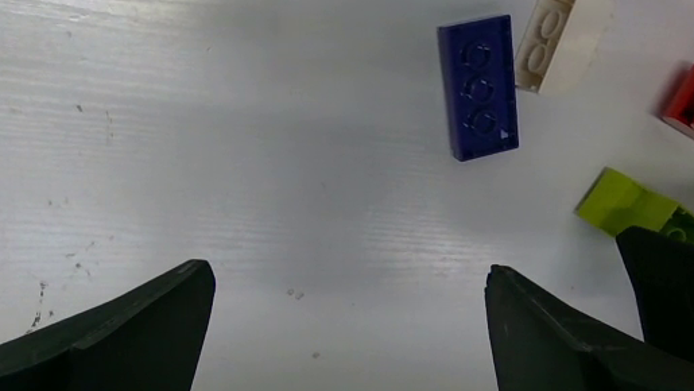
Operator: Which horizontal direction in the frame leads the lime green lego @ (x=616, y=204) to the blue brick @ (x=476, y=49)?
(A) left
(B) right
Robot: (A) left
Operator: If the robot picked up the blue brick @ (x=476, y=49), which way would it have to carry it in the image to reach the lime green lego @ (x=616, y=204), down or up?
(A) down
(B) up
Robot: (A) down
